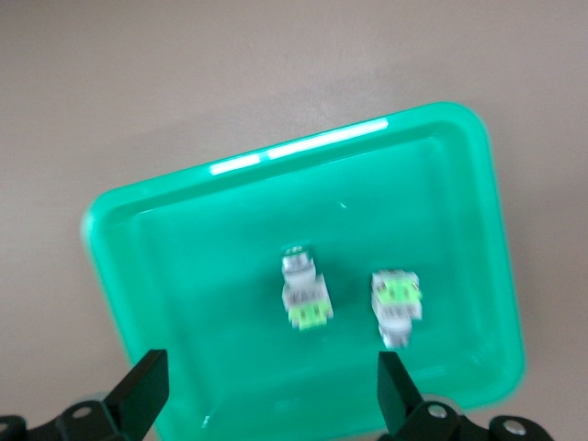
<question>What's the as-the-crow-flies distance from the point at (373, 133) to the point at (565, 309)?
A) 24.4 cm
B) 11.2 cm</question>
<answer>A</answer>
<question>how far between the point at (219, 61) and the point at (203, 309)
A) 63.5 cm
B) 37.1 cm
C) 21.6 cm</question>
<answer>C</answer>
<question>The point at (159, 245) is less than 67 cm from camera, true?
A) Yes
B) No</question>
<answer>A</answer>
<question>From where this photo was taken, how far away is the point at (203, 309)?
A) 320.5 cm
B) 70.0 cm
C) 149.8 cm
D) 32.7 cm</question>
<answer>D</answer>
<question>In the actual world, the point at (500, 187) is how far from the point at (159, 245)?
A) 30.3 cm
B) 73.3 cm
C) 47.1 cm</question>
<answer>A</answer>
